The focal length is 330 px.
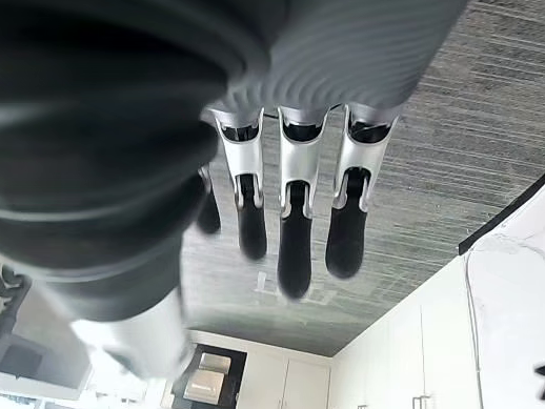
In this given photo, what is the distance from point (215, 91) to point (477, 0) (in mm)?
770

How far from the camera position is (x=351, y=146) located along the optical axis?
13.6 centimetres

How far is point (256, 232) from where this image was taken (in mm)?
161

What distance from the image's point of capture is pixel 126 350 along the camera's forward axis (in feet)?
0.240

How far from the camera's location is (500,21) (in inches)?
25.79

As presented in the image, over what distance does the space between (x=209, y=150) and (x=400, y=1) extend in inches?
1.84

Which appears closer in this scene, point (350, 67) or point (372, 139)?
point (350, 67)

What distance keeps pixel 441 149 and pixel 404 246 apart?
1.633 ft

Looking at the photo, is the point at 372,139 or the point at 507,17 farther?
the point at 507,17

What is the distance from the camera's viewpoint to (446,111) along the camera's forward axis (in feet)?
2.659

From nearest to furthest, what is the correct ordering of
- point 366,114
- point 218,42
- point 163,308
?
point 218,42
point 163,308
point 366,114

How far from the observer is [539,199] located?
871mm

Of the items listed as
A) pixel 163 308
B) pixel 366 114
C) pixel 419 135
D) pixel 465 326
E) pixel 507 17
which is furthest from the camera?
pixel 465 326

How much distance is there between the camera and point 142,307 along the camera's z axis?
0.068 meters

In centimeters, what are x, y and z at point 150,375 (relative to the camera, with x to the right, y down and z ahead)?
(-4.2, 5.9, 10.9)

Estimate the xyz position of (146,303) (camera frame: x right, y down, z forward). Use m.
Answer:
(-0.027, 0.021, 0.068)

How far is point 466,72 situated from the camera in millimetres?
734

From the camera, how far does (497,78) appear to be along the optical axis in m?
0.731

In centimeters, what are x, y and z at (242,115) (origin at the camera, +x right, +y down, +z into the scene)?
(-1.1, -3.2, 12.2)

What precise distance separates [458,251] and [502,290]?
318mm

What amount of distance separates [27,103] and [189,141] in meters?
0.023

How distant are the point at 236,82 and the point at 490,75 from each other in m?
0.836
